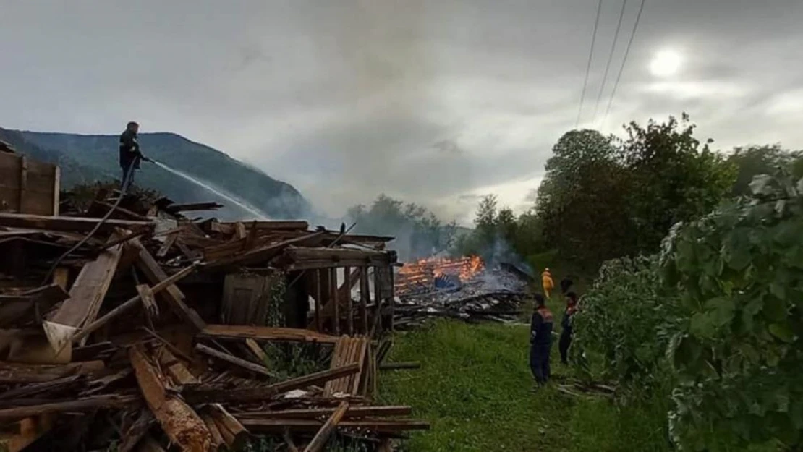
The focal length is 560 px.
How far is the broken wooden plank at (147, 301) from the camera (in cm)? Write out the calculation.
Endpoints: (139, 284), (156, 317)
Real size ~ 38.7 cm
Apparent size = sqrt((156 - 139)**2 + (317 - 284)**2) = 37 px
Depth = focal length * real size / apparent size = 560 * 38.7 / 37 = 585.7 cm
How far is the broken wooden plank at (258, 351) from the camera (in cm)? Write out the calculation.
Endpoints: (246, 338), (266, 363)
Real size ~ 38.4 cm
Apparent size = sqrt((266 - 246)**2 + (363 - 338)**2) = 32 px
Depth = focal length * real size / apparent size = 560 * 38.4 / 32 = 672.0 cm
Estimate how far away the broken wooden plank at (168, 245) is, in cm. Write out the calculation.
Endpoints: (176, 232), (158, 257)
Real size ~ 39.1 cm
Apparent size = sqrt((176 - 158)**2 + (257 - 232)**2) = 31 px
Depth = focal length * real size / apparent size = 560 * 39.1 / 31 = 706.3 cm
